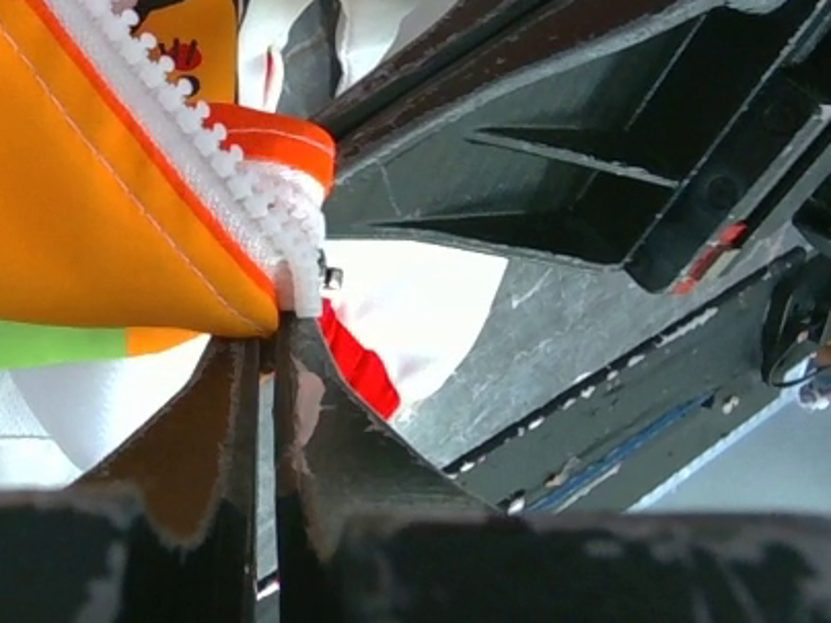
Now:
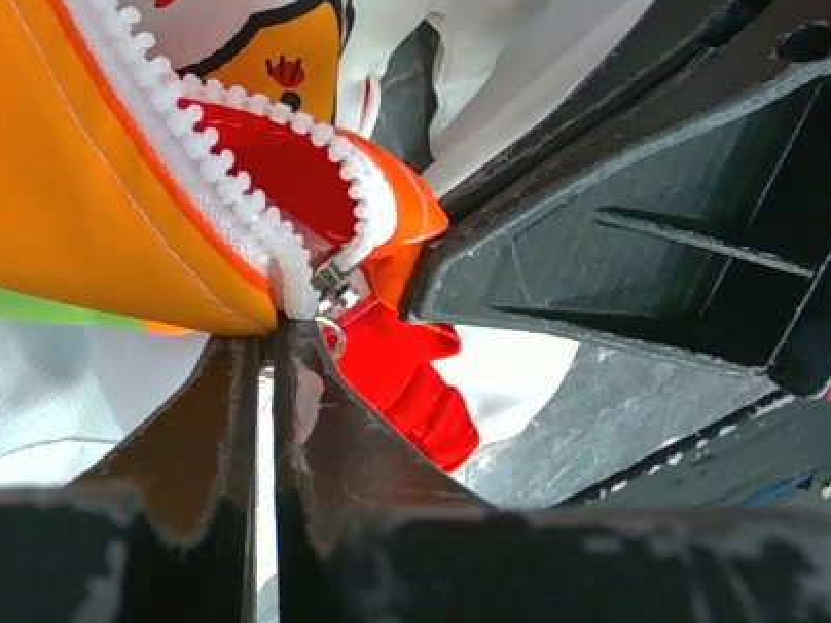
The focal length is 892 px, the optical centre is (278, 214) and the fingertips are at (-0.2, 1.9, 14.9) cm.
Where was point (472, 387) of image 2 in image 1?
[389, 350]
